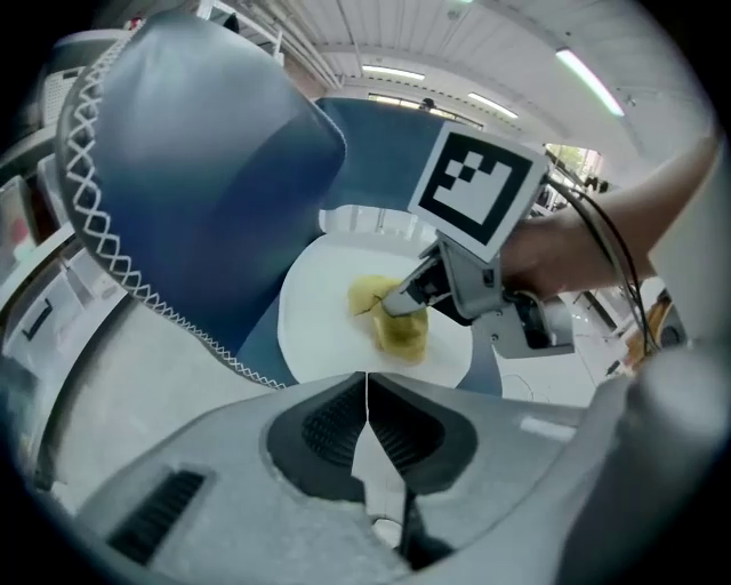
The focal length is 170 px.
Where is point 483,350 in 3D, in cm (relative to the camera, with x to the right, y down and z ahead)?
(19.0, 9.7, 23.8)

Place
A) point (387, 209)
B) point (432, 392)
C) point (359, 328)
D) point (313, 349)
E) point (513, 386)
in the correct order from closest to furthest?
point (432, 392) → point (313, 349) → point (359, 328) → point (387, 209) → point (513, 386)

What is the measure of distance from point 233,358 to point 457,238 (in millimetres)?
255

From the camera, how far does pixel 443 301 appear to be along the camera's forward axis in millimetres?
154

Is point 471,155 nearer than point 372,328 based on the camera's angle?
Yes

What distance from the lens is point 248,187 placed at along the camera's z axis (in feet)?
0.540

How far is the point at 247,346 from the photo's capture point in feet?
0.618

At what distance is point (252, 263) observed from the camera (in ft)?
0.653

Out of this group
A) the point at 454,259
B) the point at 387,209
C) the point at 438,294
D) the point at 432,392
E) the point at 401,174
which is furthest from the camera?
the point at 387,209

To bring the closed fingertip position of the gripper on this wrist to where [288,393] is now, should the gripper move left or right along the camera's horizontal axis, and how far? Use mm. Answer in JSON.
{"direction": "left", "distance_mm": 46}

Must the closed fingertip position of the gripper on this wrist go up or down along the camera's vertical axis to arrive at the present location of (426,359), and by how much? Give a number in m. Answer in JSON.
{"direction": "down", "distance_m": 0.035}

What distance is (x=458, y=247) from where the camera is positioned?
3.73 inches

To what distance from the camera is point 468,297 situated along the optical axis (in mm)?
100

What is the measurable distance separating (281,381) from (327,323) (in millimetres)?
90

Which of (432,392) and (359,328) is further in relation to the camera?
(359,328)

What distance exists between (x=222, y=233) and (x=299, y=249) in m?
0.187

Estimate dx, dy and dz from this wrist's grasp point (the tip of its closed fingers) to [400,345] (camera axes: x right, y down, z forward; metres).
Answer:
(0.034, 0.014, 0.092)

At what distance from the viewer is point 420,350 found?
0.199m

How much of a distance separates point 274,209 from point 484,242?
0.264 m

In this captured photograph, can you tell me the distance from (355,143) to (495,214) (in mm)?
477

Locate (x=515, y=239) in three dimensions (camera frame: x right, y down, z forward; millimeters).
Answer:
(96, -33, 87)

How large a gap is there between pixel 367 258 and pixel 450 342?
22.1 cm

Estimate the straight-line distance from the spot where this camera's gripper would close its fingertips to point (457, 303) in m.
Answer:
0.068

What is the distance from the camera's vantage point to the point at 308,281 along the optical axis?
0.274m

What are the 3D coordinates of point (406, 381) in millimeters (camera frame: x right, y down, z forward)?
(23, 52, 90)

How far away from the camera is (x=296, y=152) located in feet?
0.775

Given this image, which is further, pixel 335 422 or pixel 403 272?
pixel 403 272
